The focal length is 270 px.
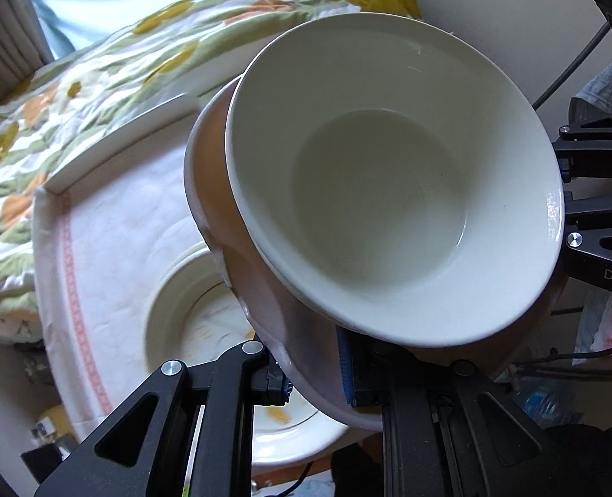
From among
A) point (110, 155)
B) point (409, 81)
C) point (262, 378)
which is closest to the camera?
point (262, 378)

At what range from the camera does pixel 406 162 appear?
4.49 inches

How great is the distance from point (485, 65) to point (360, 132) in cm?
6.9

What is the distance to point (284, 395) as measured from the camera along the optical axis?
7.3 cm

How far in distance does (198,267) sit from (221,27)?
0.81 meters

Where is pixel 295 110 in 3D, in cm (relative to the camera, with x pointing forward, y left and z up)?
(9.6, 0.5, 5.5)

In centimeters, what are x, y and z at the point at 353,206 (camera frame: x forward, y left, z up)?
(11.1, -2.0, 1.8)

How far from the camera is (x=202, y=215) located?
0.254 feet

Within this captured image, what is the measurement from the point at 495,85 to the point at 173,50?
2.785 feet

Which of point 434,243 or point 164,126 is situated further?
point 164,126

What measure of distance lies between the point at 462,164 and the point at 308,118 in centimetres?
7.7

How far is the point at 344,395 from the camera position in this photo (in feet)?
0.25

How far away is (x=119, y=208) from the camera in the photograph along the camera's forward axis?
0.25 meters

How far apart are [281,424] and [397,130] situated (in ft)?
0.80

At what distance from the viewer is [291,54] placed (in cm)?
8.0

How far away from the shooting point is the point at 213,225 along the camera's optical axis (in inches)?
3.08

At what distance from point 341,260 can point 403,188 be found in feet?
0.14

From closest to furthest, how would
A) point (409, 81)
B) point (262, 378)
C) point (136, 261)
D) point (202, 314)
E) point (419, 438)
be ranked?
point (419, 438) < point (262, 378) < point (409, 81) < point (202, 314) < point (136, 261)

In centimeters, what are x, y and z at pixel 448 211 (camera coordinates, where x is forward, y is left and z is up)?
(11.0, -6.5, 1.6)

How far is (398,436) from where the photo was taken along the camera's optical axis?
4.8 cm

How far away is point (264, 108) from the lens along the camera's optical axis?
0.266 ft

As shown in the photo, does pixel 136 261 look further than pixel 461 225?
Yes

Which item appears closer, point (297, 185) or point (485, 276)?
point (485, 276)
